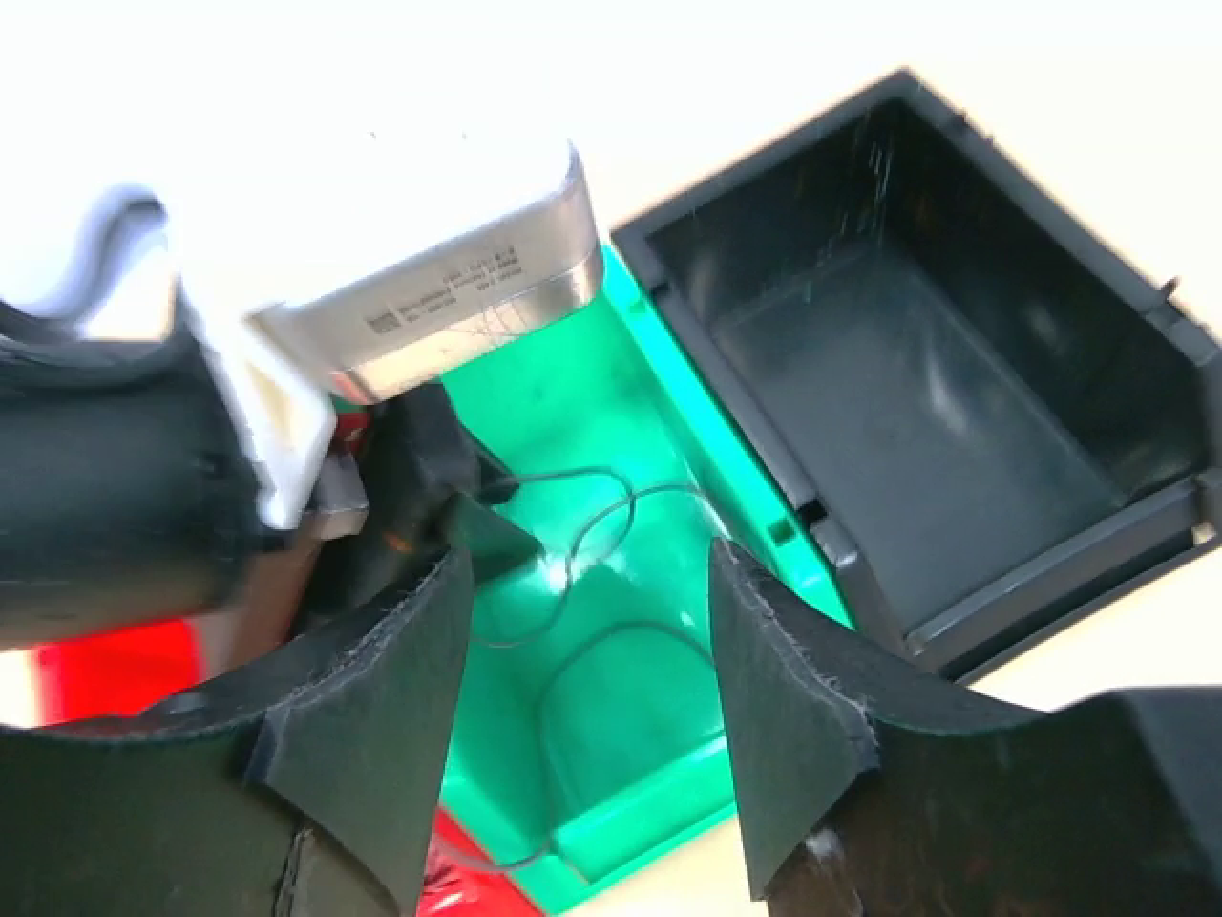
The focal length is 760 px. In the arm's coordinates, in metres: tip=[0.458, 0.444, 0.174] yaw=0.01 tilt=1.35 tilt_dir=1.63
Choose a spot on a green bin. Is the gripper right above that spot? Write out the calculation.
Green bin: pixel (640, 717)
Going straight down, the gripper lands at: (696, 688)
Error right in the picture ≈ -0.021 m
Error up in the picture ≈ -0.009 m
Picture right, in the arm's axes = (cos(yaw), sin(yaw)) = (cos(0.01), sin(0.01)) = (1.000, 0.010)
Picture up, in the arm's axes = (-sin(yaw), cos(yaw)) = (-0.010, 1.000)
Move = error right × picture right + error up × picture up = -0.021 × (1.000, 0.010) + (-0.009) × (-0.010, 1.000) = (-0.021, -0.009) m
Target = tip + move = (0.458, 0.444) + (-0.021, -0.009) = (0.437, 0.435) m
Distance to move = √((-0.021)² + (-0.009)²) = 0.023 m
Lined up (within 0.02 m)? 0.023 ≥ 0.02, so no
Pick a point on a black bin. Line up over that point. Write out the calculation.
Black bin: pixel (898, 384)
Going straight down, the gripper lands at: (696, 688)
Error right in the picture ≈ 0.087 m
Error up in the picture ≈ 0.109 m
Picture right, in the arm's axes = (cos(yaw), sin(yaw)) = (cos(0.01), sin(0.01)) = (1.000, 0.010)
Picture up, in the arm's axes = (-sin(yaw), cos(yaw)) = (-0.010, 1.000)
Move = error right × picture right + error up × picture up = 0.087 × (1.000, 0.010) + 0.109 × (-0.010, 1.000) = (0.086, 0.110) m
Target = tip + move = (0.458, 0.444) + (0.086, 0.110) = (0.544, 0.554) m
Distance to move = √(0.086² + 0.110²) = 0.140 m
Lined up already (within 0.02 m)? 0.140 ≥ 0.02, so no
